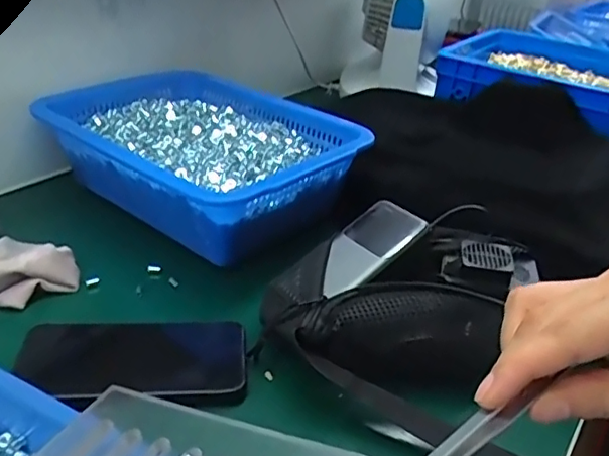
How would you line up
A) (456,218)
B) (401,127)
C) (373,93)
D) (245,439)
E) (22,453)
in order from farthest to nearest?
(373,93) > (401,127) > (456,218) > (22,453) > (245,439)

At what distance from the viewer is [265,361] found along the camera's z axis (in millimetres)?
436

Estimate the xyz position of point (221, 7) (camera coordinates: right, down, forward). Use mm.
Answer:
(-113, -299, 793)

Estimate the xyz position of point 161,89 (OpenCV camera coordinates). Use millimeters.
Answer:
(-179, -174, 732)

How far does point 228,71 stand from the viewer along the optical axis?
0.845 meters

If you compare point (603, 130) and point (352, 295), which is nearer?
point (352, 295)

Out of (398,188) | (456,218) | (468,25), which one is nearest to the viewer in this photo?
(456,218)

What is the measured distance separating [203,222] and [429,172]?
252mm

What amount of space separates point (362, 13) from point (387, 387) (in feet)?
2.400

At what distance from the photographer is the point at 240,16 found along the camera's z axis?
2.711 feet

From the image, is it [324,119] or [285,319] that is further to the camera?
[324,119]

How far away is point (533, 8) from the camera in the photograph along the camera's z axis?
147.1cm

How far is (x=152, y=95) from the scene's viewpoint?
70.9 centimetres

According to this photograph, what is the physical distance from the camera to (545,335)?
229 mm

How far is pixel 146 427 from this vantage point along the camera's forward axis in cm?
31.2

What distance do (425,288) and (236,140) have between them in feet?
0.957

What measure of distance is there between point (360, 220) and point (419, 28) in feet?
1.738

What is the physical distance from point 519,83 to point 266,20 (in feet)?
1.214

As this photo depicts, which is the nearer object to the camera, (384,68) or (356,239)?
(356,239)

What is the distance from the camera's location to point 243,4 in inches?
32.25

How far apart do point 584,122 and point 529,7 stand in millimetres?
827

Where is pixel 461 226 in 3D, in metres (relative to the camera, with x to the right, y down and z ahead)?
(0.143, -0.001, 0.533)

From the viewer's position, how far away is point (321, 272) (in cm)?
44.2
